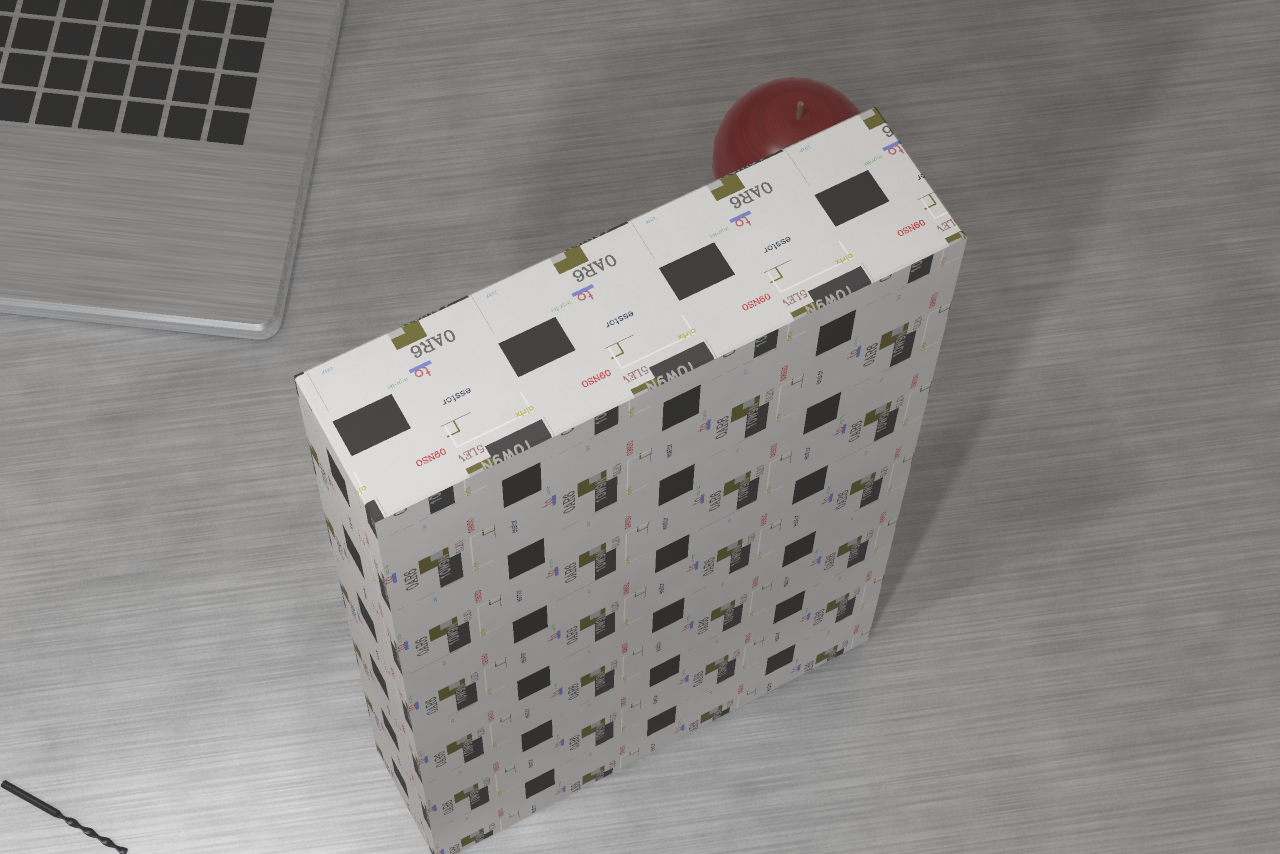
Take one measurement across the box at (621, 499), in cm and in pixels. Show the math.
Actual size ≈ 22.0 cm
Opposite edges: (349, 626), (938, 353)
Apparent size = sqrt((938 - 349)^2 + (626 - 353)^2) = 649 px
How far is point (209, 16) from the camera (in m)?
1.163
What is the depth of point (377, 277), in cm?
111.9
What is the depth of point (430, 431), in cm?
73.2
